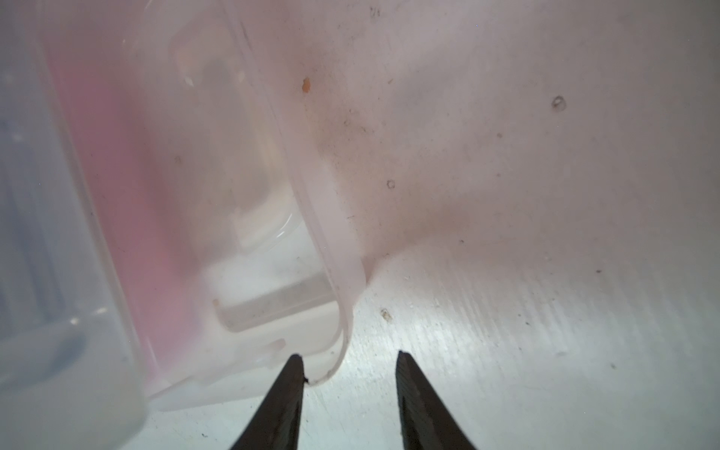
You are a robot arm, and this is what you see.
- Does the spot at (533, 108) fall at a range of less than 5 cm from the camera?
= no
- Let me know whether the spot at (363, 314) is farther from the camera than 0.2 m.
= no
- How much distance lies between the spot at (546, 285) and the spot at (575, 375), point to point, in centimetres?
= 3.9
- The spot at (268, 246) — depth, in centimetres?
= 17.3
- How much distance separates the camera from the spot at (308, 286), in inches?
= 6.5
